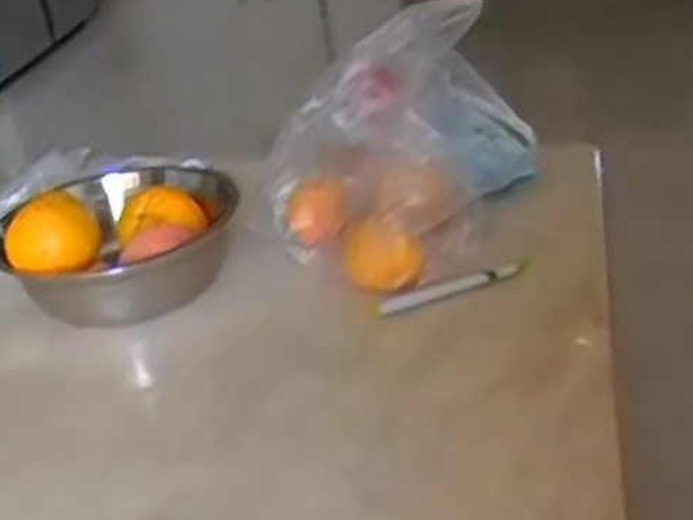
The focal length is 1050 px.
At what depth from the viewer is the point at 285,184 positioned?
92.8cm

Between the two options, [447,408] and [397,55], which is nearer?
[447,408]

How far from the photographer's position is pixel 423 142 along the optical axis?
2.768 feet

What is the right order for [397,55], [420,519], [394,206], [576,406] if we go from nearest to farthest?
1. [420,519]
2. [576,406]
3. [394,206]
4. [397,55]

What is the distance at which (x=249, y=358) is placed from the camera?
0.904 meters

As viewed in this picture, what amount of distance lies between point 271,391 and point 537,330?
20.3 cm

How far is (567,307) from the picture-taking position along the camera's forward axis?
798 mm

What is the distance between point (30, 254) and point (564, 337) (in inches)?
16.59

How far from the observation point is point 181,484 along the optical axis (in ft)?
2.206

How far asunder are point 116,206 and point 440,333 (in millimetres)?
337

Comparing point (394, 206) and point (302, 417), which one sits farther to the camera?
point (394, 206)

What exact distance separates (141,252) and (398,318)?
8.64 inches

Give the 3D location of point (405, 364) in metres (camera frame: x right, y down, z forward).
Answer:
(0.045, 0.078, 0.788)

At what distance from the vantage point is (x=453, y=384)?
754 mm

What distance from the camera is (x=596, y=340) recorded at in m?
0.771

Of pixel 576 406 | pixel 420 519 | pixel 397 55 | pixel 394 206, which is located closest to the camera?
pixel 420 519

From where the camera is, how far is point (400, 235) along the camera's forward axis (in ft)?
2.827

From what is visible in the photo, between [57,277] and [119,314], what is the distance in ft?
0.210

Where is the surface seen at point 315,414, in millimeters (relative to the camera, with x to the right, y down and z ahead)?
(-21, 108, 733)

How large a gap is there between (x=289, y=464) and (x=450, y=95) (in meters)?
0.392

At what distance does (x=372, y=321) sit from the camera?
0.837 meters

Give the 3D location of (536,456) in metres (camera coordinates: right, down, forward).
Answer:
(0.120, 0.124, 0.662)
